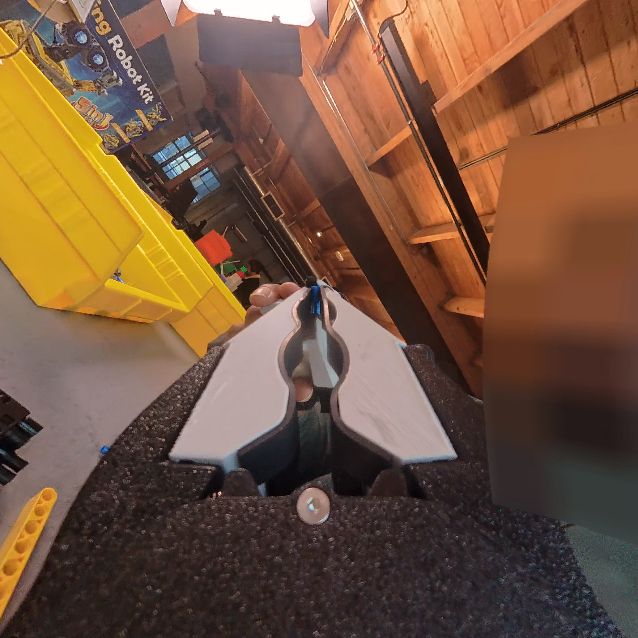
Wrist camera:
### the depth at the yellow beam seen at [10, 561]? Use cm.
Its depth is about 11.0 cm.

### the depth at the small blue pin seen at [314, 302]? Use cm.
Its depth is about 13.4 cm.

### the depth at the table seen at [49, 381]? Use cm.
Its depth is about 19.1 cm.

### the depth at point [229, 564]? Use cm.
Its depth is about 4.5 cm.

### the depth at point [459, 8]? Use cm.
Its depth is about 221.6 cm.

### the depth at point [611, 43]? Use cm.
Its depth is about 174.2 cm.

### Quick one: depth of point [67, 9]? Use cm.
It's 25.9 cm away.

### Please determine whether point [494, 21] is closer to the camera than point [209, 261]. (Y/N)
Y

